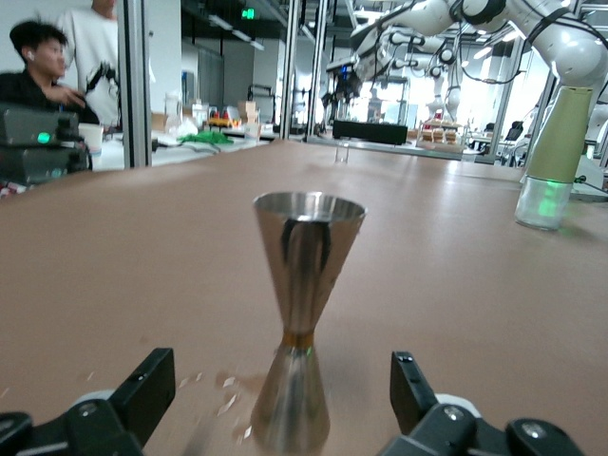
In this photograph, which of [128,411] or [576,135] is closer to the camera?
[128,411]

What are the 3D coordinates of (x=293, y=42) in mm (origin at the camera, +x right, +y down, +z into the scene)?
(-66, -895, 1726)

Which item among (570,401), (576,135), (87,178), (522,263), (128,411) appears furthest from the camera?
(87,178)

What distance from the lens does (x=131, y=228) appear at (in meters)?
0.44

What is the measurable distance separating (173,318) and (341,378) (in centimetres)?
13.0

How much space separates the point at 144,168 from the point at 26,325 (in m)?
0.55

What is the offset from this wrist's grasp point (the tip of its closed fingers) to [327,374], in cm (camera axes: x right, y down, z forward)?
(2.3, 2.6, 6.4)

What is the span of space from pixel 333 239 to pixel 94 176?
2.186ft

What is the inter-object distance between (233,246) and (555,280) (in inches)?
14.42

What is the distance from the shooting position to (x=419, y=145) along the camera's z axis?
100.75 inches

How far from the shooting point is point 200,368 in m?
0.22

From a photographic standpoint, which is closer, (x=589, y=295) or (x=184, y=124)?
(x=589, y=295)

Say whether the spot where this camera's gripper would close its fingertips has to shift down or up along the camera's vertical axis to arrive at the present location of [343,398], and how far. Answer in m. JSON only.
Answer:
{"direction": "down", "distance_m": 0.033}

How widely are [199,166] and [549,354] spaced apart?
821 mm

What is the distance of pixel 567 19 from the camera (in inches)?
36.86

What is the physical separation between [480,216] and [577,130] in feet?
0.65

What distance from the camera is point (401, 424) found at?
0.13 meters

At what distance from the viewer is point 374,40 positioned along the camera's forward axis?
46.14 inches

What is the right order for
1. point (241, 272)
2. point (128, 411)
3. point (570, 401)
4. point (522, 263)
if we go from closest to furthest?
point (128, 411) → point (570, 401) → point (241, 272) → point (522, 263)

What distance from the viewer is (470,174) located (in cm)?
127.6

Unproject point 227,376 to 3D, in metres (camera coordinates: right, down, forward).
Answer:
(-0.047, 0.086, 0.218)

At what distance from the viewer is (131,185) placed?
640 millimetres

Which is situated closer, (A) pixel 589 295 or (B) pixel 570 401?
(B) pixel 570 401

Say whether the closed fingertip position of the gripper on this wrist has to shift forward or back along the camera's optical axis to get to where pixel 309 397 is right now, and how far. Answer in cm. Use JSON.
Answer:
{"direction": "forward", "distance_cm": 1.9}

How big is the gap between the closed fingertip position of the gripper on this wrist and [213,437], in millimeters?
53

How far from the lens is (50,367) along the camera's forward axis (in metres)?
0.21

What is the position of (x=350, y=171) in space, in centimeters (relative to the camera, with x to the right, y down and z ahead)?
(12.4, -17.5, 106.5)
